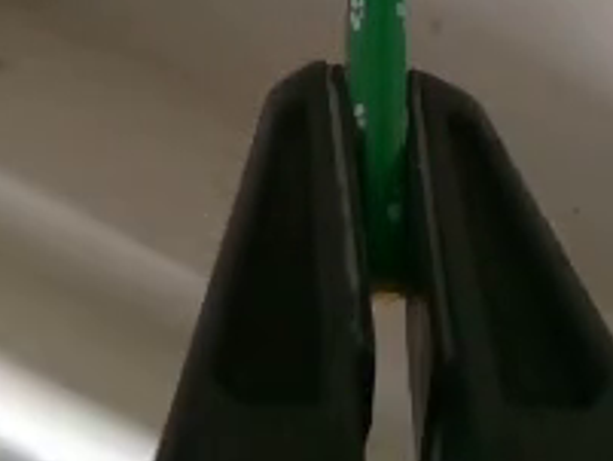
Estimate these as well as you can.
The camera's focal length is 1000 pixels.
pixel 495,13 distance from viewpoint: 13 inches
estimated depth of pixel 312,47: 13 inches
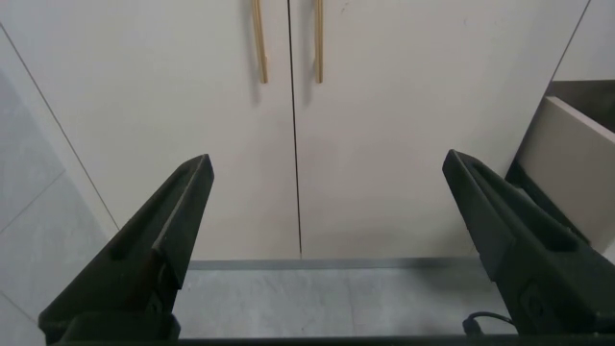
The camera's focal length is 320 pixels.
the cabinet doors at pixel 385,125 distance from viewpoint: 20 inches
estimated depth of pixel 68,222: 22 inches
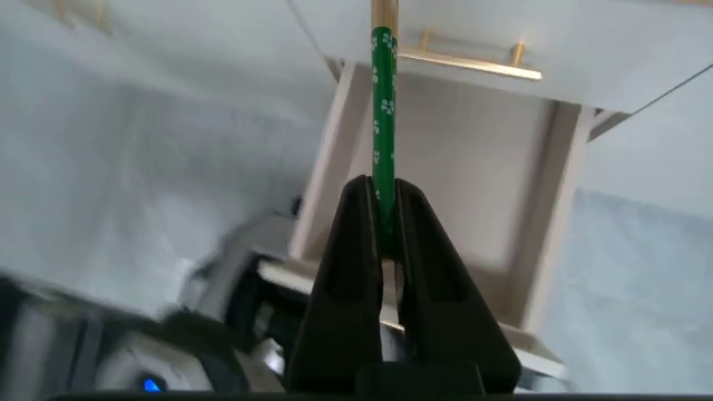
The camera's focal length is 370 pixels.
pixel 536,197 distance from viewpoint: 23 inches
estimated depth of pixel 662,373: 32 inches
